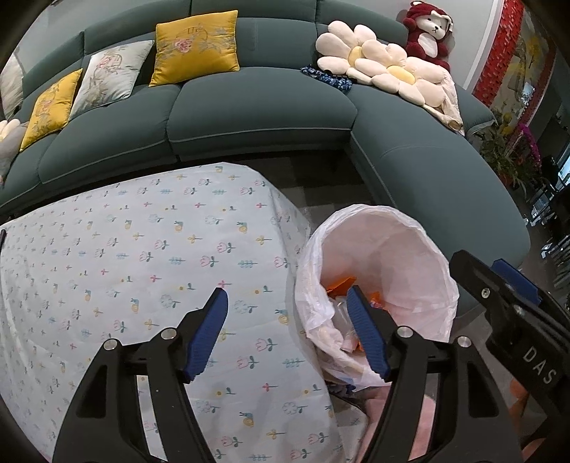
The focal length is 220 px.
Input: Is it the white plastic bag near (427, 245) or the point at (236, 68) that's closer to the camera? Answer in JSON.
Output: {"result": "white plastic bag near (427, 245)"}
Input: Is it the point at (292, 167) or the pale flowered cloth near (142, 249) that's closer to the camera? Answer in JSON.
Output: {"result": "pale flowered cloth near (142, 249)"}
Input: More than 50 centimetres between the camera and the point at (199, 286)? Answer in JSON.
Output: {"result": false}
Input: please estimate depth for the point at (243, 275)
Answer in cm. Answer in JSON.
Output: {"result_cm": 27.1}
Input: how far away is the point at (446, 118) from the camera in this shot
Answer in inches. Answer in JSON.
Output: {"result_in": 27.4}
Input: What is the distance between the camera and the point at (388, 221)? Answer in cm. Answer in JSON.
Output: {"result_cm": 33.0}
